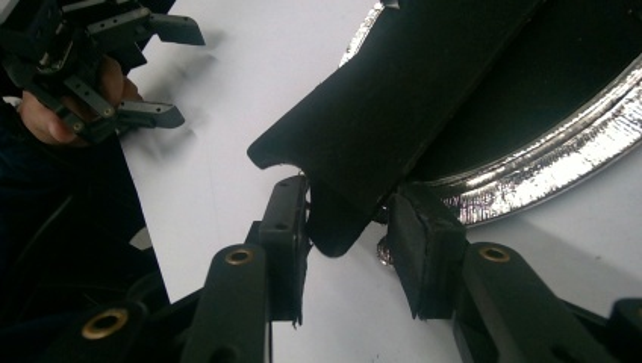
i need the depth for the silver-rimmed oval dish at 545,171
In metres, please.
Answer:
approx. 0.097 m
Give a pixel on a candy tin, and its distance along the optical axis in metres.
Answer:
I don't see any candy tin in this image.
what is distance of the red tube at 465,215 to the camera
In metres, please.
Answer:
I'd need a view that shows the red tube, and this one doesn't.
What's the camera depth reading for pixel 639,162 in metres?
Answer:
approx. 0.088 m
